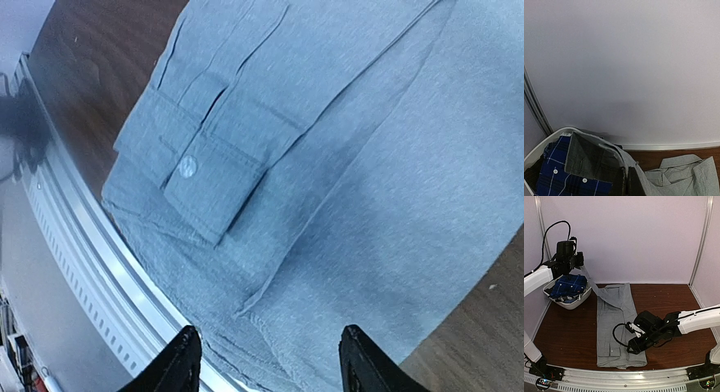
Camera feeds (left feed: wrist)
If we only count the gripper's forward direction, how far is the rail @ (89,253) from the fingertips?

The rail @ (89,253) is 129 mm ahead.

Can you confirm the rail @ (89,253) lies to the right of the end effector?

No

